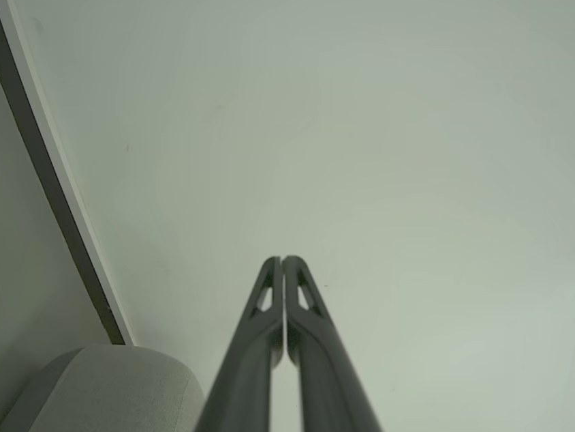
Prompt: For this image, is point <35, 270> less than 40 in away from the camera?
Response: Yes.

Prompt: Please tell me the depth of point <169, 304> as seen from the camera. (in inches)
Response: Close to 33.1 in.

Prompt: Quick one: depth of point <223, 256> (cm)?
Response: About 76.0 cm from the camera.

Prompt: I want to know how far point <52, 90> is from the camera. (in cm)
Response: It's roughly 57.3 cm from the lens.

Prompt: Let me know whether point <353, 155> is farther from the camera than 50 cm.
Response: Yes.

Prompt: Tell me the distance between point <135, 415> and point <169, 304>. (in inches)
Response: Looks like 13.8 in.

